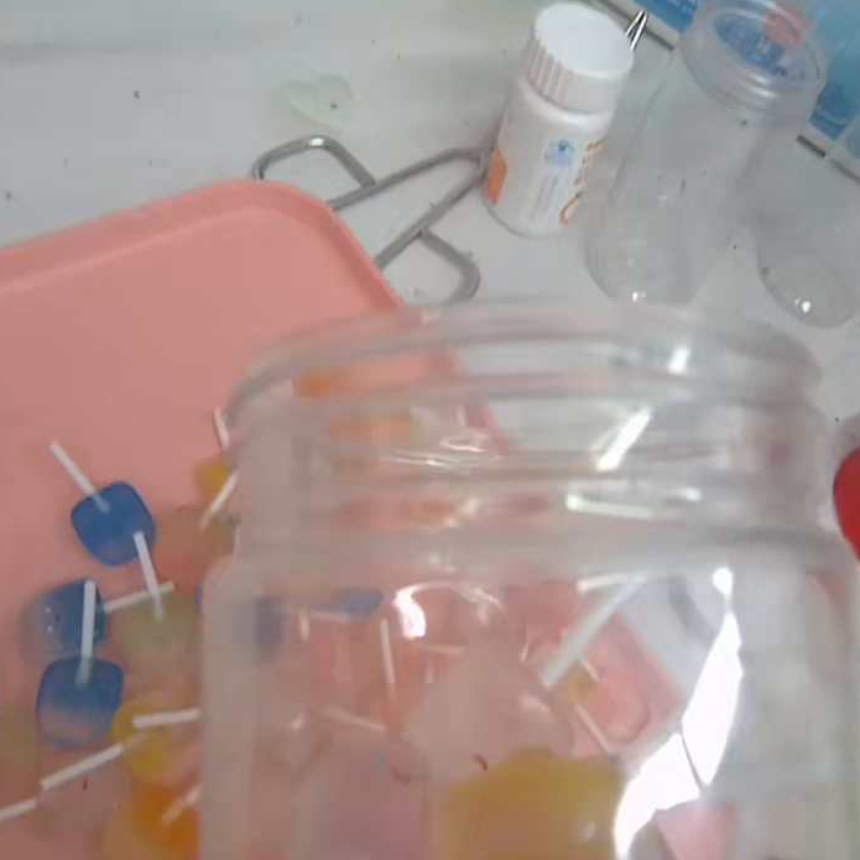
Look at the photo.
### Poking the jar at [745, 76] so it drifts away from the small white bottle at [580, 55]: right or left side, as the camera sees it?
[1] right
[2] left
[2] left

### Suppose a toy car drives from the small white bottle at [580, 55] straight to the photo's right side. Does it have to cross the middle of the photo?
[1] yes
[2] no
[2] no

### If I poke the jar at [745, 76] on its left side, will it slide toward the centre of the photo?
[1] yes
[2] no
[2] no

